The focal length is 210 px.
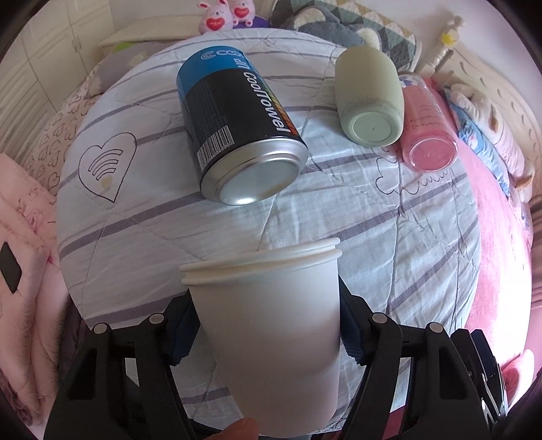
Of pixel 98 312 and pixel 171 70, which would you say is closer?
pixel 98 312

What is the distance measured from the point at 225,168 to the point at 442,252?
0.216 metres

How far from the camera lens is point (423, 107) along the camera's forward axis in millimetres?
149

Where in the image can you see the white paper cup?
[271,338]

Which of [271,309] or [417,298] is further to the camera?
[417,298]

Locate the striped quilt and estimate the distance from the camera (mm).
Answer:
(389,237), 151 mm

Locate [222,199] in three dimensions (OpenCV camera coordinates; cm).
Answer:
(-2.5, -1.3, 11.4)

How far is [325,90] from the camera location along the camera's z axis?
0.664ft

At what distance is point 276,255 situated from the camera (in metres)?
0.069

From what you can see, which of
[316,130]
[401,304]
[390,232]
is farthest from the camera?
[316,130]

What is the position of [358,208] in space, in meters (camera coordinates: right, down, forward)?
(0.074, -0.011, 0.155)

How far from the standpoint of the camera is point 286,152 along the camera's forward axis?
97mm

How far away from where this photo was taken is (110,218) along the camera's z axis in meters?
0.120

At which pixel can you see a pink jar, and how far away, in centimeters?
[426, 125], 14.2 centimeters

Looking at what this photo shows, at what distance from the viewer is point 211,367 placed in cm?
10.3

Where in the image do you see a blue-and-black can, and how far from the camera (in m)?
(236, 128), 0.089 m

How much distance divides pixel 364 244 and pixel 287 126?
0.338 feet

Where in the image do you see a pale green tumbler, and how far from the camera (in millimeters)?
(369, 98), 136 millimeters

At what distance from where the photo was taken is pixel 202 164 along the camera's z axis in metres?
0.098

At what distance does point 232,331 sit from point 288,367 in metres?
0.029

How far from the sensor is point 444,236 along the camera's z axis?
0.163 metres

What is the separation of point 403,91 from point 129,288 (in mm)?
324
